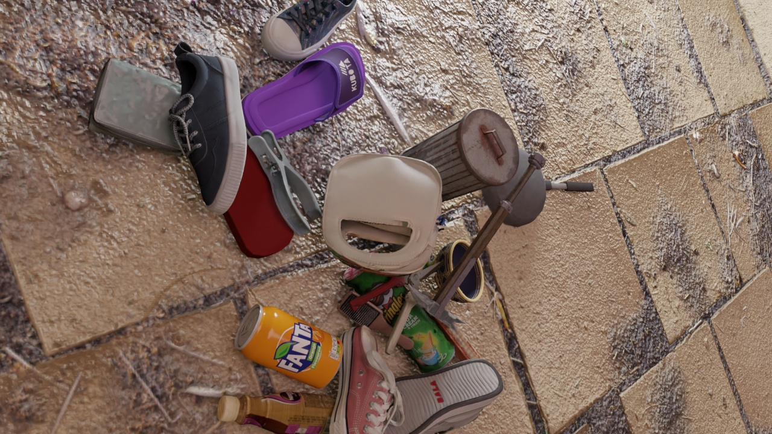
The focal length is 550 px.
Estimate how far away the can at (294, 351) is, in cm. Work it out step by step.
Opposite edges: (240, 322), (338, 370)
Physical size parallel to the image plane ≈ 15.5 cm
Size in pixels = √((338 − 240)² + (370 − 322)²) = 109 px
Depth = focal length × physical size / size in pixels = 550 × 15.5 / 109 = 78.2 cm
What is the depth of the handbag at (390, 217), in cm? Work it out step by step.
Opposite edges: (381, 154), (382, 274)
Physical size parallel to the image plane ≈ 19.0 cm
Size in pixels = √((382 − 381)² + (274 − 154)²) = 120 px
Depth = focal length × physical size / size in pixels = 550 × 19.0 / 120 = 87.1 cm
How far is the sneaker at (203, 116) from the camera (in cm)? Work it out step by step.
Opposite edges: (188, 46), (212, 211)
Physical size parallel to the image plane ≈ 22.4 cm
Size in pixels = √((212 − 188)² + (211 − 46)²) = 167 px
Depth = focal length × physical size / size in pixels = 550 × 22.4 / 167 = 73.8 cm
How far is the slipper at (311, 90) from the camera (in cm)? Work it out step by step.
Opposite edges: (249, 130), (363, 61)
Physical size parallel to the image plane ≈ 21.7 cm
Size in pixels = √((363 − 249)² + (130 − 61)²) = 133 px
Depth = focal length × physical size / size in pixels = 550 × 21.7 / 133 = 89.7 cm
